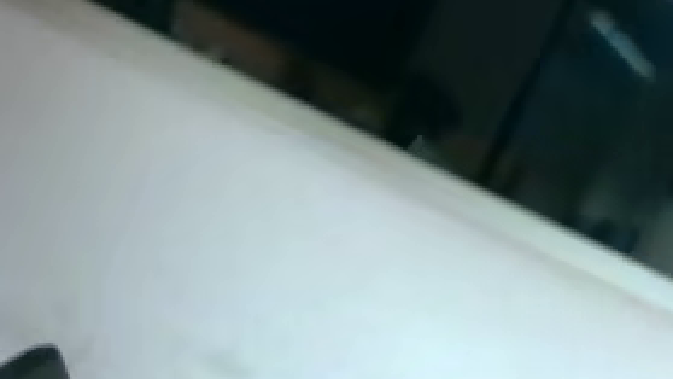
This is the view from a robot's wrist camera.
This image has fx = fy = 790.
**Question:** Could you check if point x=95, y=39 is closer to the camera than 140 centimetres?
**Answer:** yes

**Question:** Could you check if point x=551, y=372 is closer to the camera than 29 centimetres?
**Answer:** no

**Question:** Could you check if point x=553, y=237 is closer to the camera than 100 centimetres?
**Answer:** yes

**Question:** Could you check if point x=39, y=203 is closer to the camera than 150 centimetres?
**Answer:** yes

